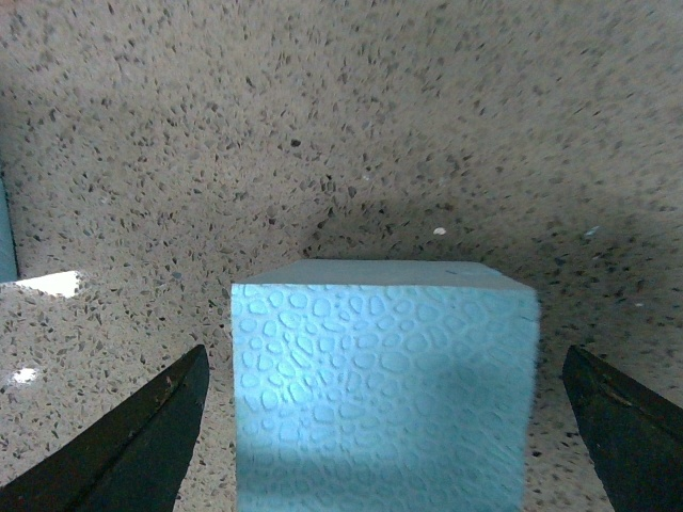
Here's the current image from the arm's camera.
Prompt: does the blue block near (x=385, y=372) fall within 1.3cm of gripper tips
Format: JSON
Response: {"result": false}

